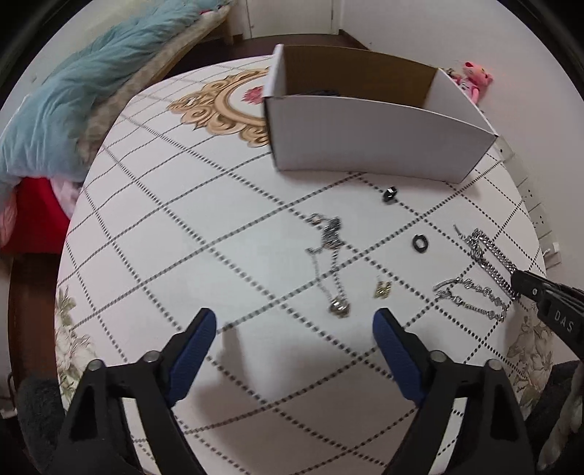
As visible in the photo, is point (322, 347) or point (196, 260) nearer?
point (322, 347)

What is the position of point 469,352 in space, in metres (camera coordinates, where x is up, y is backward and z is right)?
(-0.078, -0.115, 0.132)

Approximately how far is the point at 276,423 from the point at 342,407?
1.67 inches

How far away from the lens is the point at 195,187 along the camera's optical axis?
174 millimetres

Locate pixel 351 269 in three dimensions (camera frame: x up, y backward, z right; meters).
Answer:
(-0.014, -0.144, 0.038)

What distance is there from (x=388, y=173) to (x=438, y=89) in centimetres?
13.5

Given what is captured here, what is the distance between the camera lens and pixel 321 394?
115 millimetres

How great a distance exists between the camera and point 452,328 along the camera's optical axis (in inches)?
4.87

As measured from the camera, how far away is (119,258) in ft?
0.496

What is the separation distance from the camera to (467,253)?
0.144m

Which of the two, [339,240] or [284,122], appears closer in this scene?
[284,122]

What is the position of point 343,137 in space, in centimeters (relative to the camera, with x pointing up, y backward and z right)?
(7.5, -13.8, 3.4)

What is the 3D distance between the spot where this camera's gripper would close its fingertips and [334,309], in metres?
0.026

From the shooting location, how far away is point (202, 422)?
107 mm

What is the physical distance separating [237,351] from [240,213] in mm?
97

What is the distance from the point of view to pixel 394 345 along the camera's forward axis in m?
0.082

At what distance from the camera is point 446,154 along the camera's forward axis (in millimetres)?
137

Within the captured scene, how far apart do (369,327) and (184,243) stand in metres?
0.142

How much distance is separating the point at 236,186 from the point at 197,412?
170mm

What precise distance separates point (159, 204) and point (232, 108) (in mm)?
139

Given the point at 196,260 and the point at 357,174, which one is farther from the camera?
the point at 357,174

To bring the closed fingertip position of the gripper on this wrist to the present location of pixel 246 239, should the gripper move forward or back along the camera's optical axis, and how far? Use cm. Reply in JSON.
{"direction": "forward", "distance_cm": 2.3}

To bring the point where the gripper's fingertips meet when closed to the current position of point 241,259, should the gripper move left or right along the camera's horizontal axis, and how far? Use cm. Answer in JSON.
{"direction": "left", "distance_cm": 3.5}

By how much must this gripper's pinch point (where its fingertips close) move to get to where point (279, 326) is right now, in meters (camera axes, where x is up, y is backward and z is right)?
(-0.013, -0.001, -0.008)

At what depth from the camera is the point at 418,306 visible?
13.2 centimetres
